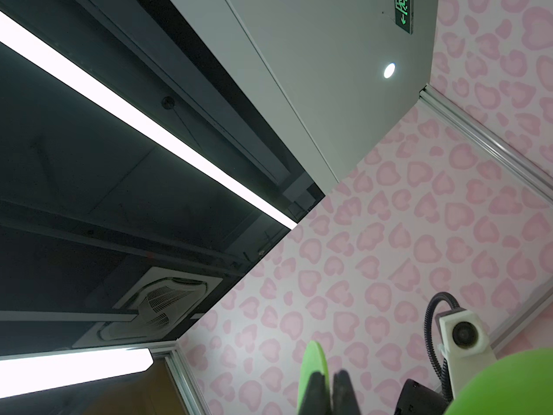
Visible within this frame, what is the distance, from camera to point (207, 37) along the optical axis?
1.59 metres

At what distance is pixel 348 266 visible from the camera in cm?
79.4

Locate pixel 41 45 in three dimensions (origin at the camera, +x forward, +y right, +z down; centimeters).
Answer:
(128.4, -84.5, -55.5)

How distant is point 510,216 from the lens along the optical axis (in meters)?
0.64

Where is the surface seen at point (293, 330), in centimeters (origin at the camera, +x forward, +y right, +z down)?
(80.9, 5.2, 32.0)

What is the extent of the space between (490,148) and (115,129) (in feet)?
8.04

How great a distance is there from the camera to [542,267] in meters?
0.58

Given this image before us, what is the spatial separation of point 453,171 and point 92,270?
2900 mm

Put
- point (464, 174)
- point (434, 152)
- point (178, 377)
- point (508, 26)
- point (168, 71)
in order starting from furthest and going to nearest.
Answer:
point (168, 71), point (178, 377), point (434, 152), point (464, 174), point (508, 26)

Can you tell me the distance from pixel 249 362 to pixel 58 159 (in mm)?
2200

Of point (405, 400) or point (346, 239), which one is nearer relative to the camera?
point (405, 400)

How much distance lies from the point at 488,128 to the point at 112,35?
6.897 ft

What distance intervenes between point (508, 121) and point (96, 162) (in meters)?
2.67

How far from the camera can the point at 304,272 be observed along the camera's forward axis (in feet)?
2.77

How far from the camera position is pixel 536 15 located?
43.4 centimetres

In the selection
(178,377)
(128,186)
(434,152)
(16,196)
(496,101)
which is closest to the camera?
(496,101)

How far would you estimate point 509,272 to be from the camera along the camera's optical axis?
1.997ft

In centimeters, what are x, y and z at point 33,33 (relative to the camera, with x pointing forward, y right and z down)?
(126.2, -85.5, -58.3)

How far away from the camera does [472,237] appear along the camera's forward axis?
0.67 meters

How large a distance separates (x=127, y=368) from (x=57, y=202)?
2.24 m

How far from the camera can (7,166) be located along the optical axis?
2.23 m

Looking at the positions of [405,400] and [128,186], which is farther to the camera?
[128,186]

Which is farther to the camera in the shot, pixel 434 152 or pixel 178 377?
pixel 178 377
